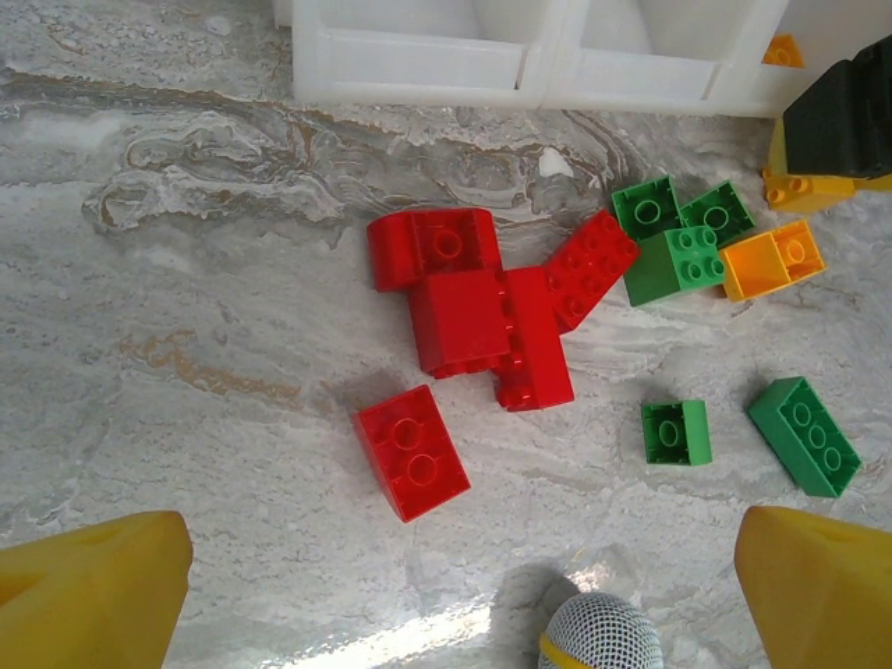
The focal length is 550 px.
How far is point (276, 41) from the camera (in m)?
0.26
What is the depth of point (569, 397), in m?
0.24
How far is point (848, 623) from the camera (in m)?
0.07
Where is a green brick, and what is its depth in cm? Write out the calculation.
Pixel: (788, 411)
Opposite edges: (769, 386), (841, 490)
Size in pixels = sqrt((841 - 769)^2 + (490 - 386)^2) = 126 px
True size ≈ 6.9 cm
Distance from the camera = focal length * true size / size in pixels = 550 * 6.9 / 126 = 30.1 cm
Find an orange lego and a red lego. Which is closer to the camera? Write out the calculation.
Orange lego: at (778, 258), depth ≈ 29.2 cm
Red lego: at (404, 435), depth ≈ 22.6 cm
Comparison: 22.6 < 29.2
Closer to the camera: red lego
